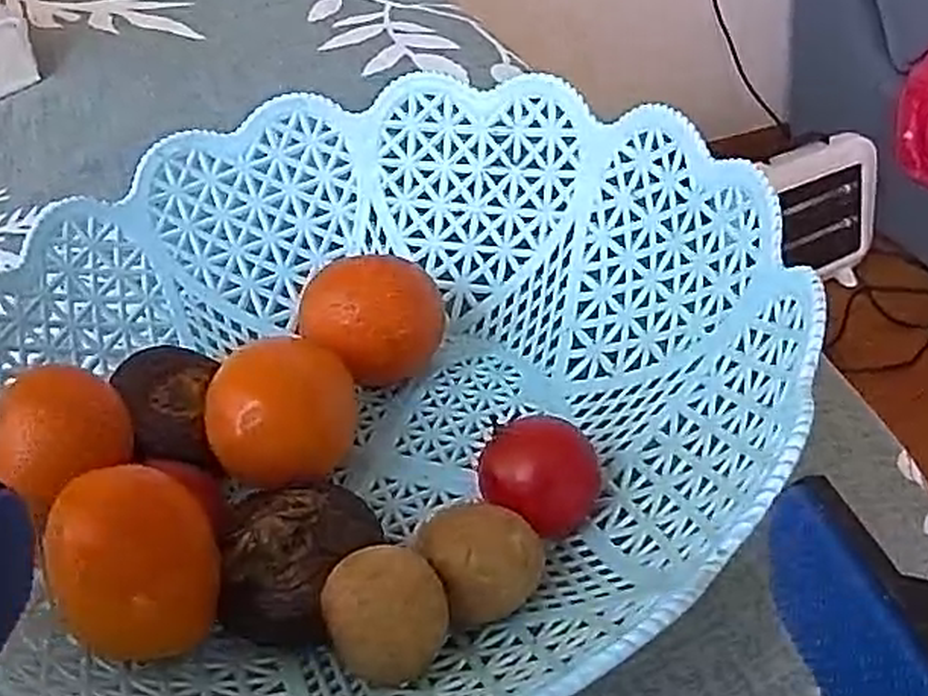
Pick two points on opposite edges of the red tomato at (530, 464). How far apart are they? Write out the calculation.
Real size ≈ 2.7 cm
Endpoints: (491, 439), (594, 504)
Size in the image = √((594 - 491)² + (504 - 439)²) = 122 px
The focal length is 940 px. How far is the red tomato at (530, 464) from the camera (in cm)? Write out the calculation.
Distance = focal length × real size / size in the image = 940 × 2.7 / 122 = 20.8 cm
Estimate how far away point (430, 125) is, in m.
0.287
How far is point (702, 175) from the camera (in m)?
0.227
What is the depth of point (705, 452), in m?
0.188
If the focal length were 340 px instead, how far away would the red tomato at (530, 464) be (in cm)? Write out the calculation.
Distance = focal length × real size / size in the image = 340 × 2.7 / 122 = 7.5 cm
